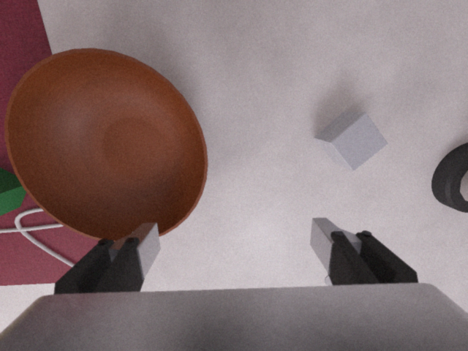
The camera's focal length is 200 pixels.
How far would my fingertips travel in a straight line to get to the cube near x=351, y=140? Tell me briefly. approx 0.153 meters
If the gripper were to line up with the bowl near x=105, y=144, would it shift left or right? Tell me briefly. Left, that's it.
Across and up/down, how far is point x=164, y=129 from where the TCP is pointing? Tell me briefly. I'd say 0.079 meters left and 0.062 meters up.
